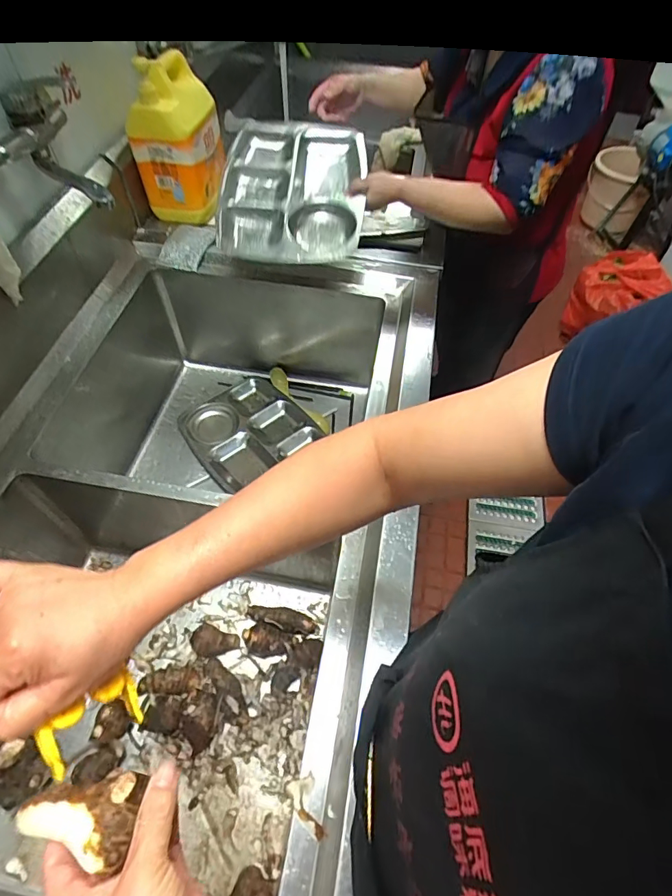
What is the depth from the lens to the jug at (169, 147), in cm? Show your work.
Edges: (168, 49), (203, 224)
Physical size parallel to the image plane ≈ 36.3 cm
Size in the image = √((203 − 168)² + (224 − 49)²) = 178 px
Focal length ≈ 470 px
Distance from the camera = focal length × physical size ÷ size in the image = 470 × 36.3 ÷ 178 = 95.8 cm
